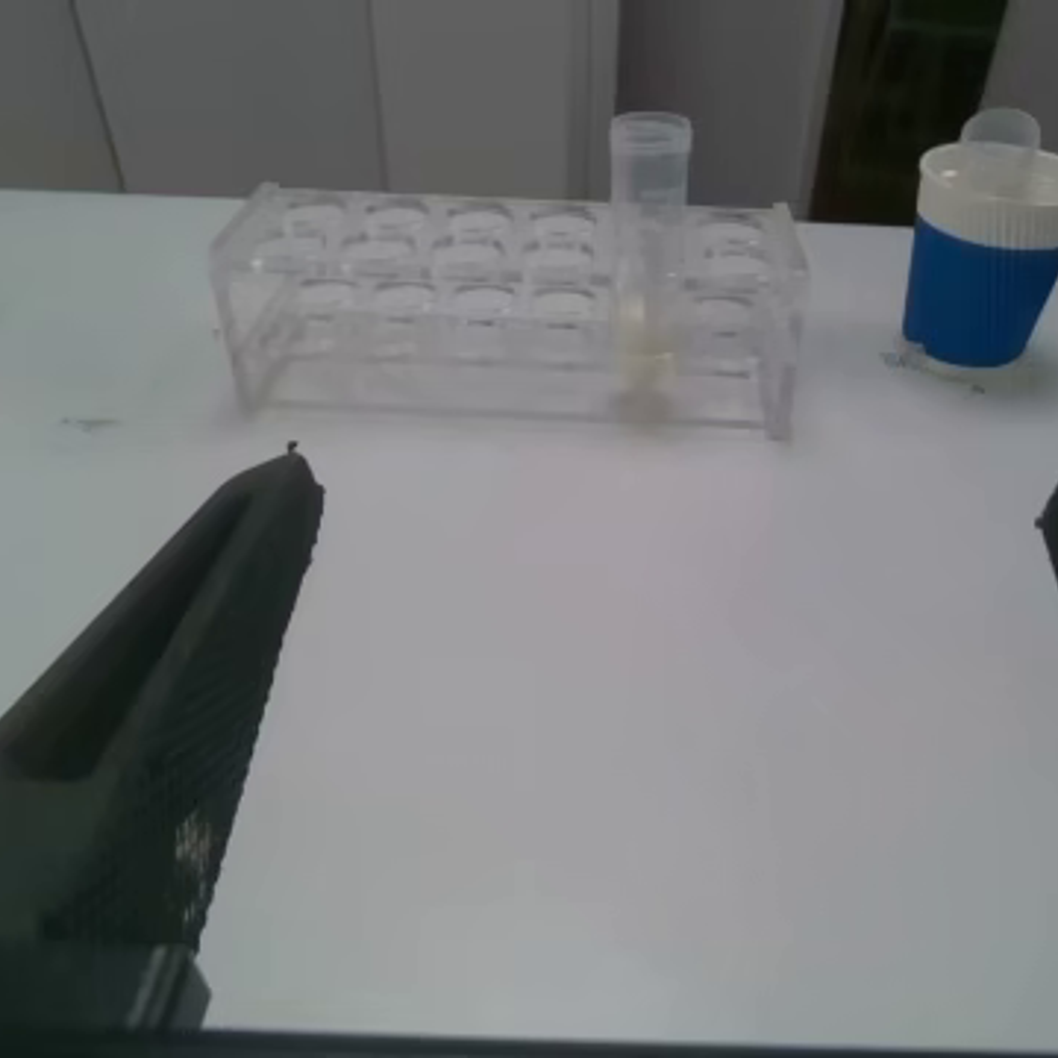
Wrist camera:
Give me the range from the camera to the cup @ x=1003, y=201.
~398 millimeters
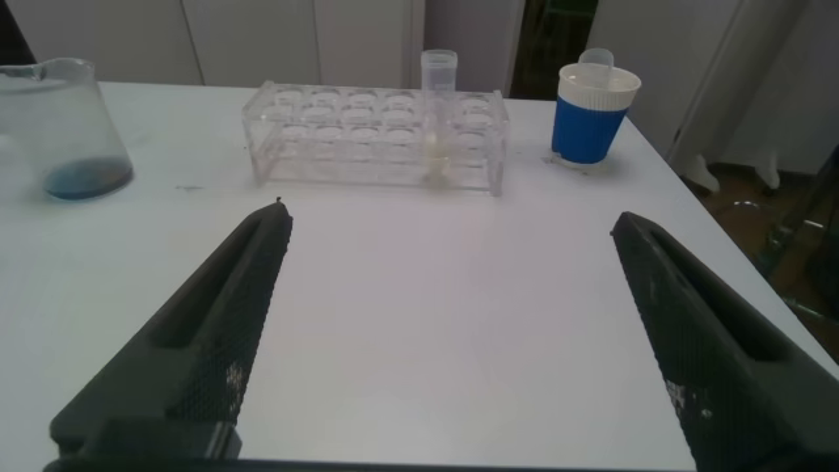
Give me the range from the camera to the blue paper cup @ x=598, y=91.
~397 millimeters
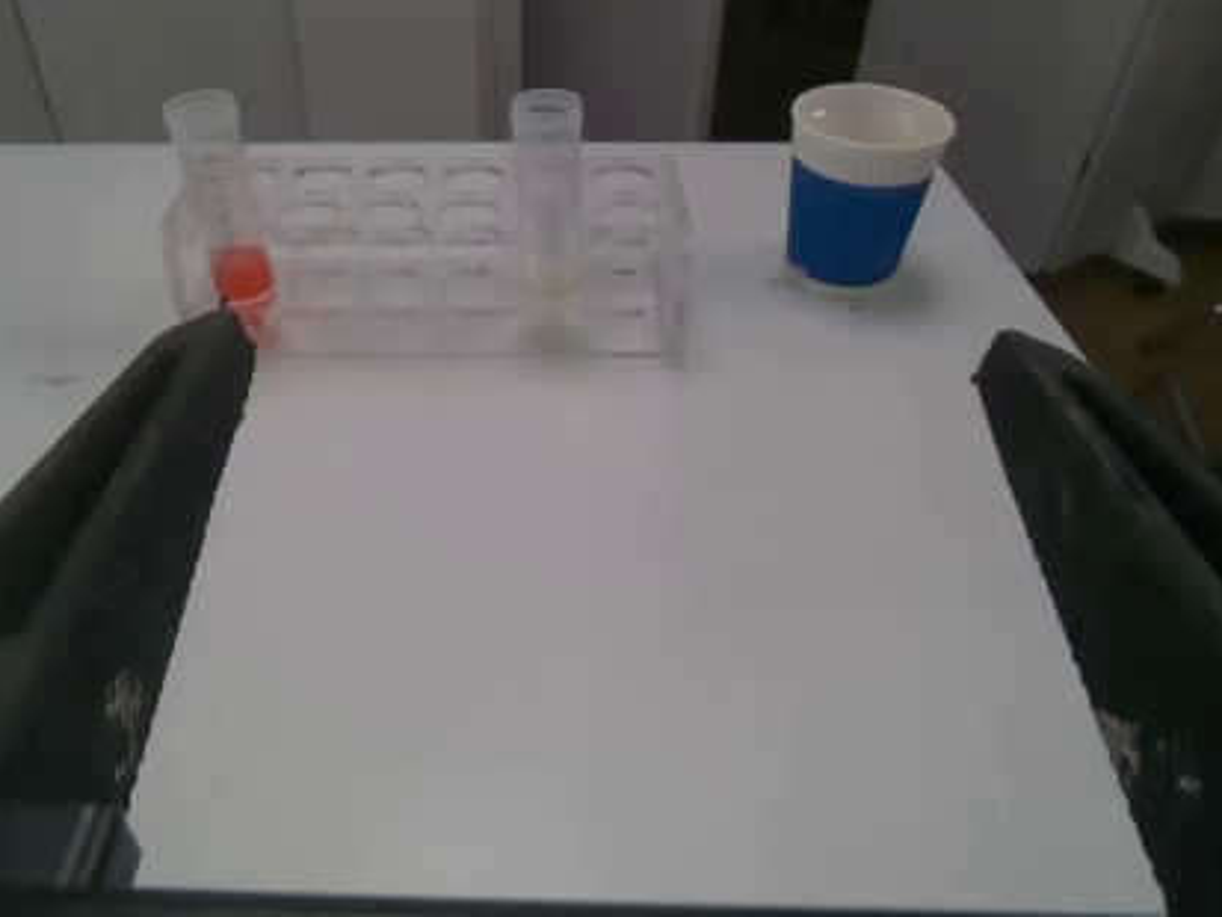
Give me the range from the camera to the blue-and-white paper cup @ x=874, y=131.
~495 millimeters
